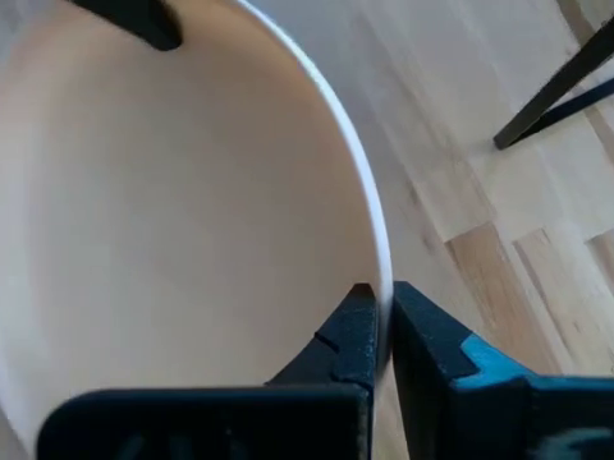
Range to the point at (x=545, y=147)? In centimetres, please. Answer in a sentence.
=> Looking through the camera, the point at (x=545, y=147) is about 28.9 cm away.
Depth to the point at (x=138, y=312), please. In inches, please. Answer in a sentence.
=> Along the camera's viewing axis, the point at (x=138, y=312) is 6.5 in out.
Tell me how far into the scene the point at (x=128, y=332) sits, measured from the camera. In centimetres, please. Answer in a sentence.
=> The z-distance from the camera to the point at (x=128, y=332) is 16.7 cm.
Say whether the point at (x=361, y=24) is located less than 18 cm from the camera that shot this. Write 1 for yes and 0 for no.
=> 0
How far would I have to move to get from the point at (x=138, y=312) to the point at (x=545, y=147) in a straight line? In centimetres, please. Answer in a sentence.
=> The real-world distance between the point at (x=138, y=312) and the point at (x=545, y=147) is approximately 28.4 cm.
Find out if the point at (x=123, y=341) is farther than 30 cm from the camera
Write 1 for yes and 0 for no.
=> 0
